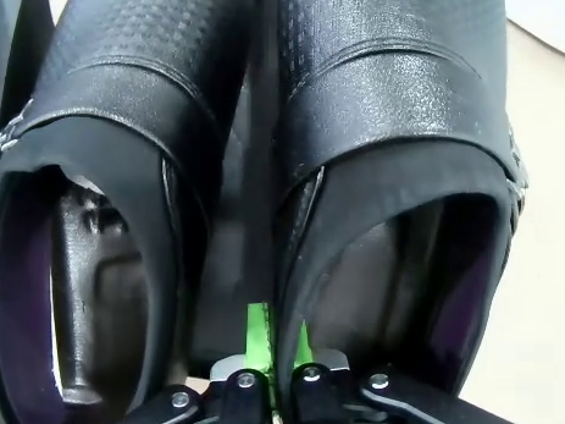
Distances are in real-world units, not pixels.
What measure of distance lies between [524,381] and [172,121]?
1.003 ft

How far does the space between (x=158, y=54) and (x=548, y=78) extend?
31.2 cm

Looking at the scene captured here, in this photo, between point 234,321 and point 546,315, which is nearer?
point 234,321

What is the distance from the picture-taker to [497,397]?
276mm

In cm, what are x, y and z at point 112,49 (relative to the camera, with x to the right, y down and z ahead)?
(-5.3, -5.1, 12.4)

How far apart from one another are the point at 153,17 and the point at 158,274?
0.269ft

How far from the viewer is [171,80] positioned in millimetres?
125

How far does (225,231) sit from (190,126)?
3.09 inches

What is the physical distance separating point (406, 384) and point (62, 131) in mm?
111

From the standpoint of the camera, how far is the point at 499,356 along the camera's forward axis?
0.278 metres

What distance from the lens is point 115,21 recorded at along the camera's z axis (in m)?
0.128

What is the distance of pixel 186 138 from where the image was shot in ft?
0.406

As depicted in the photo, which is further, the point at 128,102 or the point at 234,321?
the point at 234,321

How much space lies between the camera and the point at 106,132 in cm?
11.0

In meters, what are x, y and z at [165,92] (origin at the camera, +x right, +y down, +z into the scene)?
(-0.034, -0.035, 0.122)

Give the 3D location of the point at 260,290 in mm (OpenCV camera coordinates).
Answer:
(-10, 36, 198)

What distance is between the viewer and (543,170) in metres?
0.291

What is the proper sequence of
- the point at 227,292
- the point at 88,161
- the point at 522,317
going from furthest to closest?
the point at 522,317, the point at 227,292, the point at 88,161

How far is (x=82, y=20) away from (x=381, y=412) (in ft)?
0.500

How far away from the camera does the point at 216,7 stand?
14.0 centimetres

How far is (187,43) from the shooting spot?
131mm

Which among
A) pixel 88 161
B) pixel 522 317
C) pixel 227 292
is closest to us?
pixel 88 161

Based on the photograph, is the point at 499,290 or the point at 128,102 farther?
the point at 499,290
